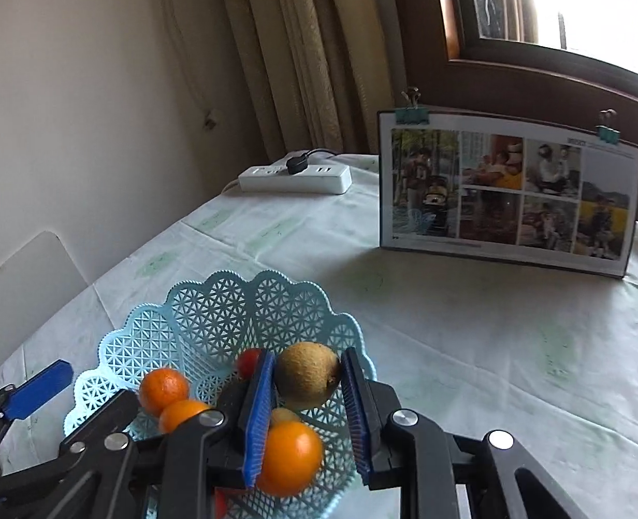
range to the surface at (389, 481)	2.4 inches
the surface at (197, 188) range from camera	30.7 inches
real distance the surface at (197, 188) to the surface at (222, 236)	17.3 inches
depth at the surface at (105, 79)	20.0 inches
